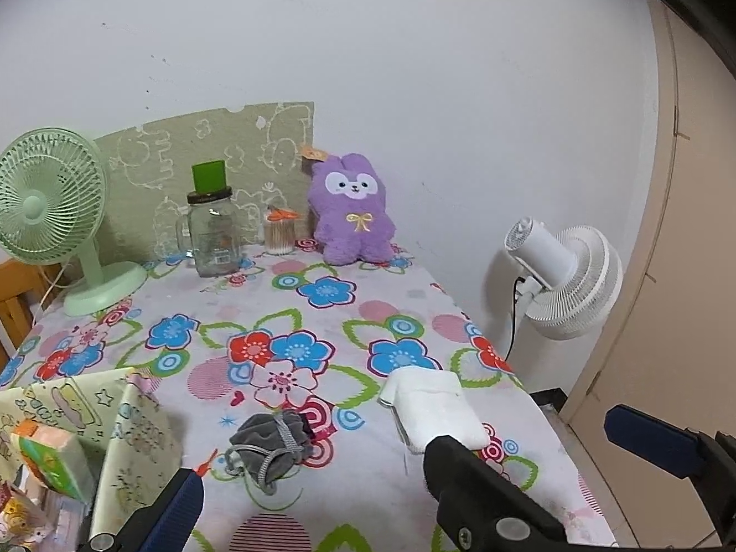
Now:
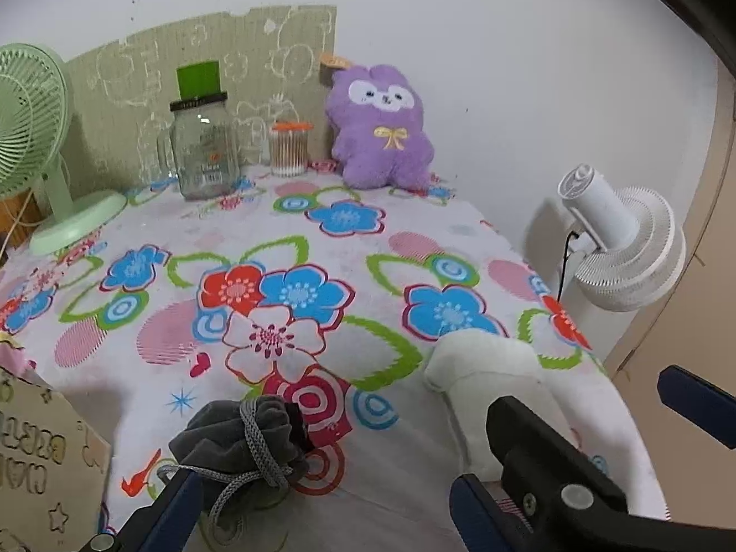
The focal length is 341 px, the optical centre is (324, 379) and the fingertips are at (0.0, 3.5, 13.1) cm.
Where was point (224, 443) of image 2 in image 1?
[265, 434]
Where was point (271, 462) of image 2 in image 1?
[293, 442]
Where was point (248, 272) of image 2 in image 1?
[261, 336]
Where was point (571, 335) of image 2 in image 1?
[494, 363]
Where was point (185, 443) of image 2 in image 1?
[240, 437]
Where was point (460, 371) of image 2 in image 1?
[402, 393]
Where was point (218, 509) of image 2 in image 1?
[263, 471]
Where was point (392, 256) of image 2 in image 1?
[361, 320]
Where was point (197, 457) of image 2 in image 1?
[250, 442]
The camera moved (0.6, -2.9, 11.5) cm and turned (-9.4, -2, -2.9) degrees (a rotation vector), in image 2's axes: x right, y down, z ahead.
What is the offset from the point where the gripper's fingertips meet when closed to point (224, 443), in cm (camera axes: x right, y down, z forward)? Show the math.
Match in image 1: (265, 434)
Lens distortion: small
Without the rotation = (265, 434) rotated by (9.4, 2, 2.9) degrees = (277, 375)
Disparity in y = 375 - 443 = -68 px
Pixels from centre = 375 - 379 = -4 px
Depth = (focal length × move down - pixels from centre × move ahead) / disparity = (341 × (-2.9) - (-4) × 11.5) / (-68) = (-988.9 - (-46)) / (-68) = -942.9 / (-68) = 13.9 cm
Right of the camera ≈ -4.2 cm
Down from the camera ≈ 2.7 cm
Offset = (right, down, depth) - fingertips = (-4.2, 2.7, 13.9) - (0.0, 3.5, 13.1) = (-4.2, -0.8, 0.8) cm
Between the fingers? maybe
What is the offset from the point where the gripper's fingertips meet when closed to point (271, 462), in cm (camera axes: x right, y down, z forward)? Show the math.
Match in image 1: (293, 442)
Lens distortion: small
Without the rotation = (293, 442) rotated by (9.4, 2, 2.9) degrees = (304, 384)
Disparity in y = 384 - 462 = -78 px
Pixels from centre = 384 - 379 = 5 px
Depth = (focal length × move down - pixels from centre × move ahead) / disparity = (341 × (-2.9) - 5 × 11.5) / (-78) = (-988.9 - 57.5) / (-78) = -1046.4 / (-78) = 13.4 cm
Right of the camera ≈ -2.2 cm
Down from the camera ≈ 3.4 cm
Offset = (right, down, depth) - fingertips = (-2.2, 3.4, 13.4) - (0.0, 3.5, 13.1) = (-2.2, -0.1, 0.3) cm
Between the fingers? maybe
